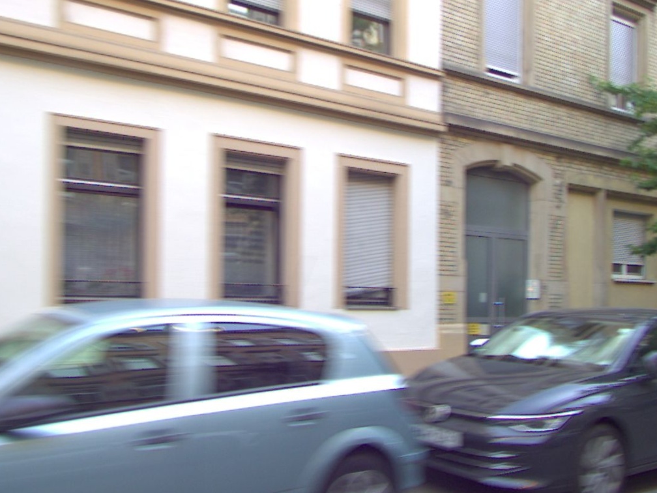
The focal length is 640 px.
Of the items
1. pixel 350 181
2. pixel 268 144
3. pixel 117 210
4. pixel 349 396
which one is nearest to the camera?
pixel 349 396

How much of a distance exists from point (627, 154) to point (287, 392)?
12.7 m

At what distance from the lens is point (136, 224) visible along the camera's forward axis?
26.6ft

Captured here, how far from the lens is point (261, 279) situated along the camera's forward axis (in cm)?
987

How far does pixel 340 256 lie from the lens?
994cm

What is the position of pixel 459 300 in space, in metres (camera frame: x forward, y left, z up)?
(11.36, -2.24, -0.91)

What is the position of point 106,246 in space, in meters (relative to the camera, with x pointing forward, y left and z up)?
(8.40, 3.00, 0.00)

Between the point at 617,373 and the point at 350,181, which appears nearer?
the point at 617,373

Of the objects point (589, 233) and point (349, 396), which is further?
point (589, 233)

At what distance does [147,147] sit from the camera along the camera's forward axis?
8.13 metres

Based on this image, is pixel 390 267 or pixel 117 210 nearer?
pixel 117 210

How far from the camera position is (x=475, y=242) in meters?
11.9

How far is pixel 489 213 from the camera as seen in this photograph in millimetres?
13877

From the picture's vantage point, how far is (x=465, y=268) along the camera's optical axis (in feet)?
38.7

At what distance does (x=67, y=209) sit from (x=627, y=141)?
10.3 m

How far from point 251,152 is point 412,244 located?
3253 millimetres

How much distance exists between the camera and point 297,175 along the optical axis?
9.42 m

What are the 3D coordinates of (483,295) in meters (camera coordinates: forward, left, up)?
(12.07, -2.78, -0.88)

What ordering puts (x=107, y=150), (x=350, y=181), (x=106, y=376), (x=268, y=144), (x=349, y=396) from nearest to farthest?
(x=349, y=396), (x=106, y=376), (x=107, y=150), (x=268, y=144), (x=350, y=181)

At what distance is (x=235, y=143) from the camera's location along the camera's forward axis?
8.84 m

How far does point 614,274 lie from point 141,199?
11026 millimetres

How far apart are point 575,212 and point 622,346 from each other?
28.3ft

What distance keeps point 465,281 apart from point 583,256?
134 inches
